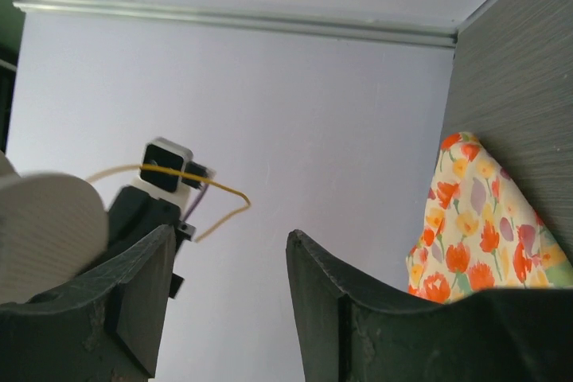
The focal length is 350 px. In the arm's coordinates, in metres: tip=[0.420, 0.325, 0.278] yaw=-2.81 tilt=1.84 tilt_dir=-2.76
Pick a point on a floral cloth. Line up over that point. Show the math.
Floral cloth: pixel (487, 247)
Spot straight below the gripper: (229, 236)
Offset right in the picture ≈ 0.177 m
Offset up in the picture ≈ 0.204 m (measured in the arm's xy plane; from this camera angle, the point appears below the landing spot)
Picture right, in the arm's axes = (cos(yaw), sin(yaw)) = (cos(-2.81), sin(-2.81)) = (-0.946, -0.326)
Picture up, in the arm's axes = (-sin(yaw), cos(yaw)) = (0.326, -0.946)
Move = offset right × picture right + offset up × picture up = 0.177 × (-0.946, -0.326) + 0.204 × (0.326, -0.946) = (-0.101, -0.251) m
Goal = tip + move = (0.420, 0.325) + (-0.101, -0.251) = (0.319, 0.074) m
Distance to move = √((-0.101)² + (-0.251)²) = 0.271 m
Already lined up (within 0.02 m)? 0.271 ≥ 0.02, so no
